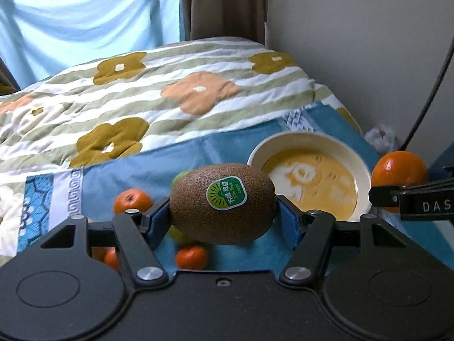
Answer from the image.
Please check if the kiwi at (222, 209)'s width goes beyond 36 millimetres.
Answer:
Yes.
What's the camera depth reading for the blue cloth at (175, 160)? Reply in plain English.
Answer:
Approximately 417 millimetres.
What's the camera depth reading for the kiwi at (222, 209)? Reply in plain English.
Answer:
Approximately 118 millimetres.
